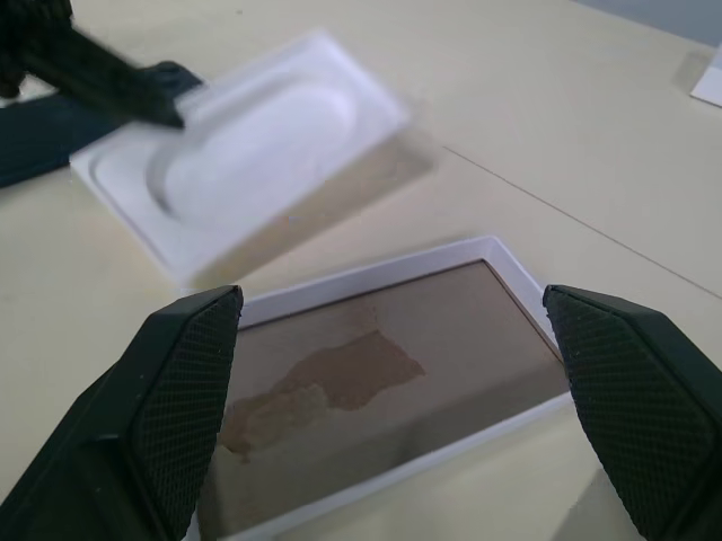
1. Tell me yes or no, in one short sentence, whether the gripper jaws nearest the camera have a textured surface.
Yes, their inner faces are textured.
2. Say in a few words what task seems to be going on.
Opening or closing a box
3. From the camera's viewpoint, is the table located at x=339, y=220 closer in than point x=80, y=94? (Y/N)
N
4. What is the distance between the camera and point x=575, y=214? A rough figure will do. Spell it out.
Twenty-six centimetres
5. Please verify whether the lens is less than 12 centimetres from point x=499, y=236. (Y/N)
N
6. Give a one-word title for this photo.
Unboxing
